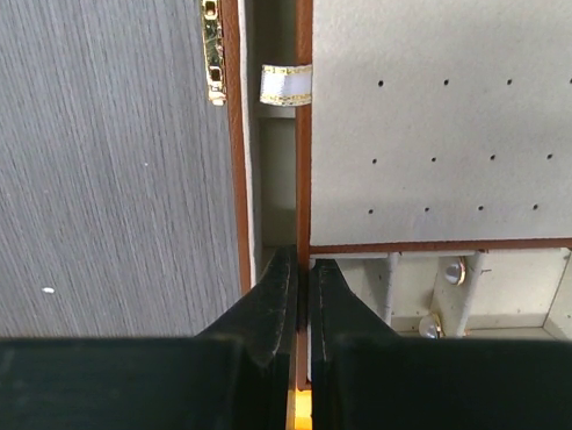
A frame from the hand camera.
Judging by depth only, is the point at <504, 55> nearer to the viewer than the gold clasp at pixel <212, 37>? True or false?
True

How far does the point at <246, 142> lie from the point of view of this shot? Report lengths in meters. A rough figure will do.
Approx. 0.13 meters

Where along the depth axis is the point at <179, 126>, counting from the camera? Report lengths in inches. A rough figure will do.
Approx. 8 inches

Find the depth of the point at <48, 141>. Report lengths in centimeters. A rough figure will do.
Approx. 20 centimeters

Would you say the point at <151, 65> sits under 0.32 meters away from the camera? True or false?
True

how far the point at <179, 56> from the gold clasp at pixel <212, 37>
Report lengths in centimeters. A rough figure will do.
Approx. 6 centimeters

